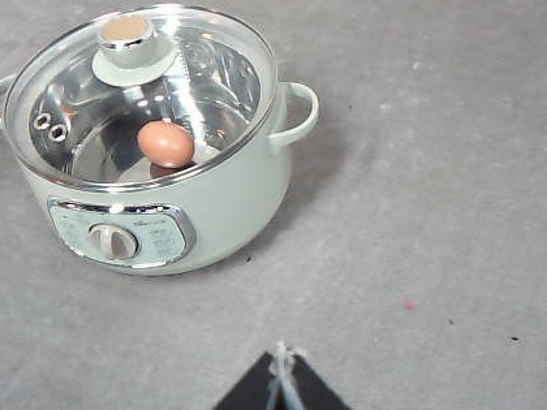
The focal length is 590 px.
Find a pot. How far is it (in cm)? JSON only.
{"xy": [158, 202], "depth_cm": 45.6}
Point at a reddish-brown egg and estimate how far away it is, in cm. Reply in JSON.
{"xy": [167, 145], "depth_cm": 52.0}
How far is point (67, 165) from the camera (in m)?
0.535
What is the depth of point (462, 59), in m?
0.701
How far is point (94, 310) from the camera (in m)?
0.538
